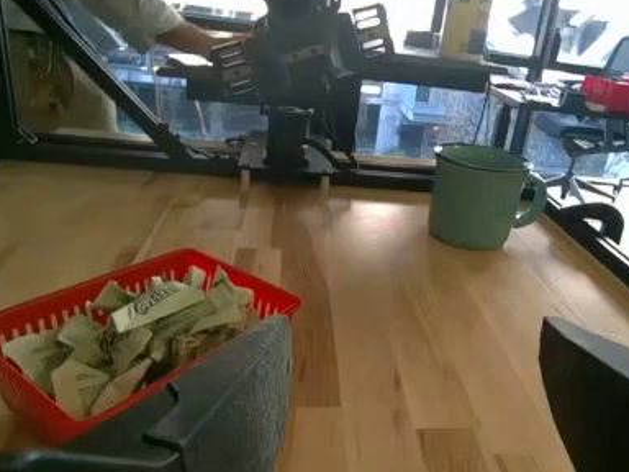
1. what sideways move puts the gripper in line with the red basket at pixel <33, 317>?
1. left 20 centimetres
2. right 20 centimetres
1. left 20 centimetres
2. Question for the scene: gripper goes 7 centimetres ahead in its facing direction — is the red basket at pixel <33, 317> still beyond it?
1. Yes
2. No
1. Yes
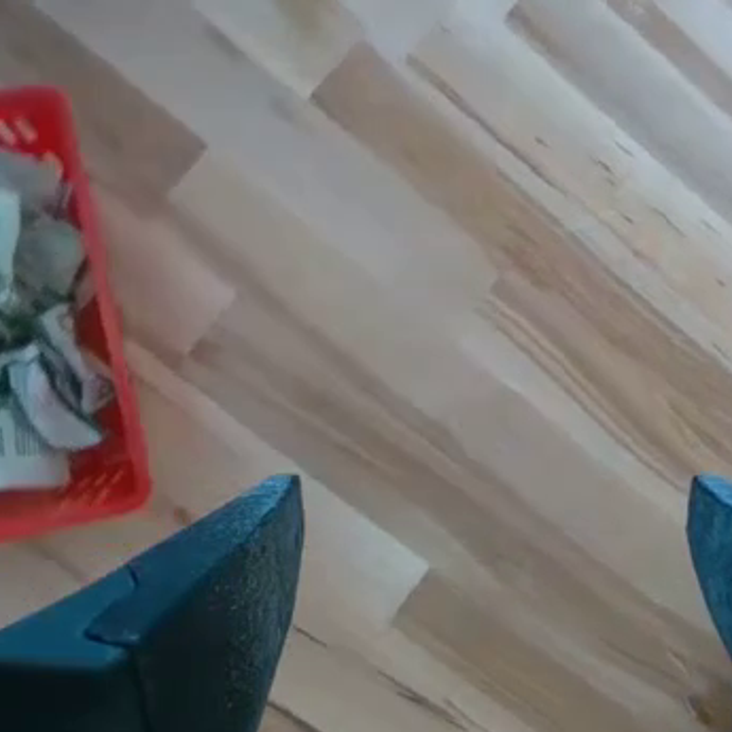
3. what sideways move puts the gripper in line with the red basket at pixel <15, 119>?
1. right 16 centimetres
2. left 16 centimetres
2. left 16 centimetres
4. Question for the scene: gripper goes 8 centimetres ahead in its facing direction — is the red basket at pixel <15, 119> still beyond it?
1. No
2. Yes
2. Yes
